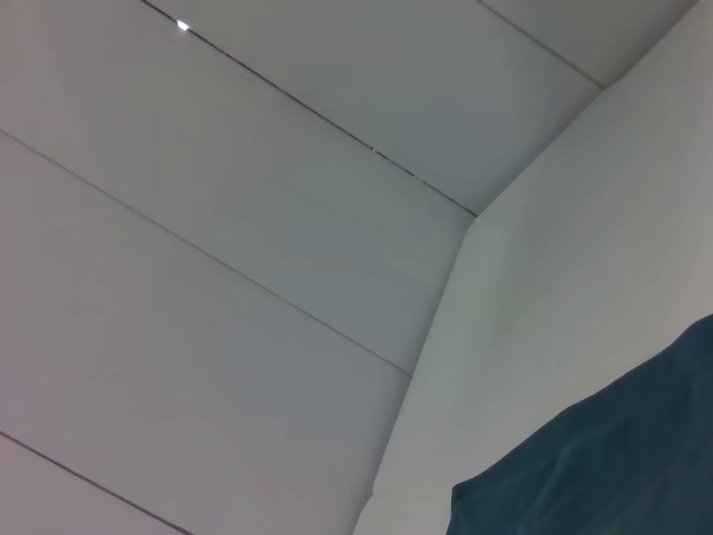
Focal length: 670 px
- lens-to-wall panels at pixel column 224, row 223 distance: 111.3 cm
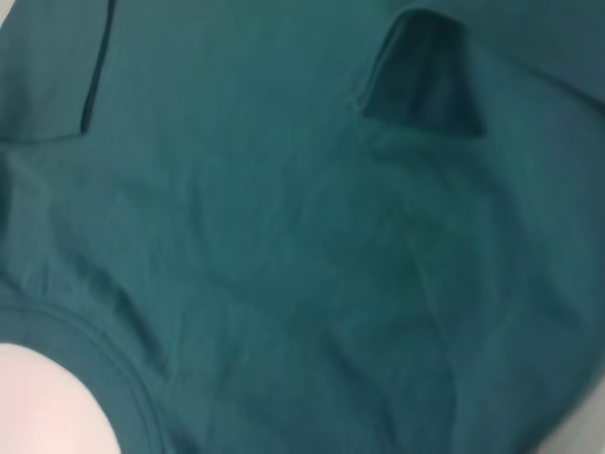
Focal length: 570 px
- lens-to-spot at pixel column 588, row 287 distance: 18.0 cm
